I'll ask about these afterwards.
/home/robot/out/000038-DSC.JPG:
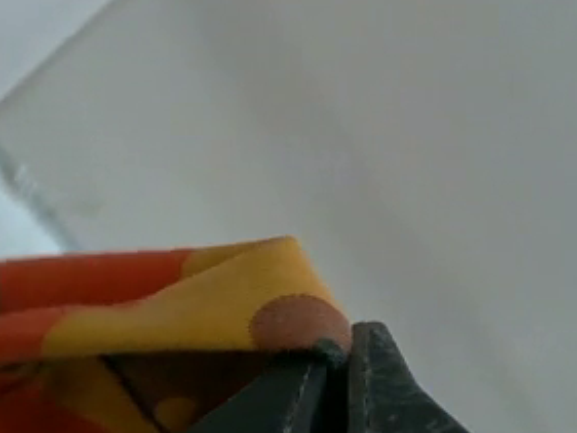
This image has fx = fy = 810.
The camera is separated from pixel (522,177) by 667 millimeters.
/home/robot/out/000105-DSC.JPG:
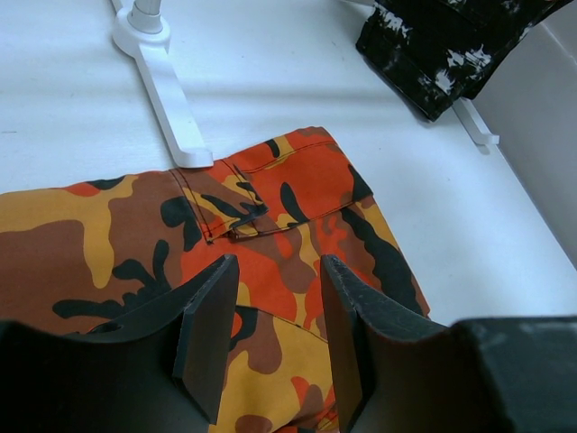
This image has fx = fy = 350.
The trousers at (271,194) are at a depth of 356 millimeters.
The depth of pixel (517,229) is 543 millimeters.
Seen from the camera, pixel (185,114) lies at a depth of 354 millimeters.
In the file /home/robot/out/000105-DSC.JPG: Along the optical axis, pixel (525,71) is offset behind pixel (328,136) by 233 millimeters.
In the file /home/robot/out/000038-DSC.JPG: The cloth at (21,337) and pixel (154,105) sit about 619 millimeters from each other.
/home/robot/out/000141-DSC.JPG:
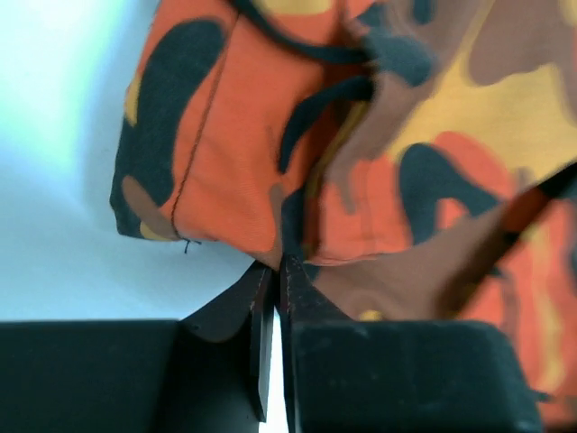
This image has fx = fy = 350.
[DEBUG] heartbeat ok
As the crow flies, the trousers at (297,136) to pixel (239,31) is 46 millimeters.
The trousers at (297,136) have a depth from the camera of 150 millimeters.
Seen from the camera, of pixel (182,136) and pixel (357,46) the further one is pixel (357,46).
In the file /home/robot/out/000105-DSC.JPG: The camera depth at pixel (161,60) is 371 millimeters.
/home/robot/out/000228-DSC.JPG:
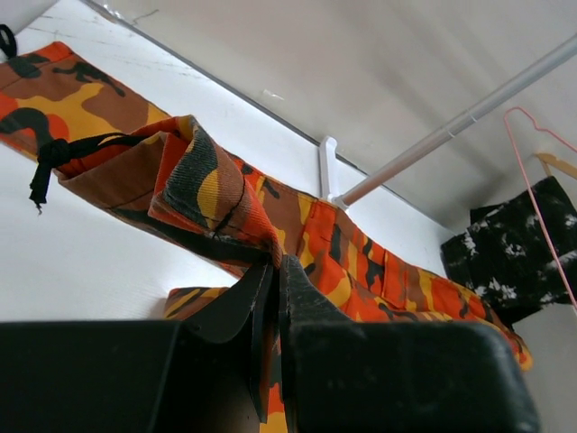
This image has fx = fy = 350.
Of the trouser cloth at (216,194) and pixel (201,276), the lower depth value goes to the trouser cloth at (216,194).
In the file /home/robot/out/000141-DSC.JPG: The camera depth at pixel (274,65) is 142 millimeters.
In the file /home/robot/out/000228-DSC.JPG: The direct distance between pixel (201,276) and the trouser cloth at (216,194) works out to 357 millimeters.
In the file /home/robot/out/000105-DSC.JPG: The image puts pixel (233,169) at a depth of 348 millimeters.
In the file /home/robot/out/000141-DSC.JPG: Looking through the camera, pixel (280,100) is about 144 millimeters away.
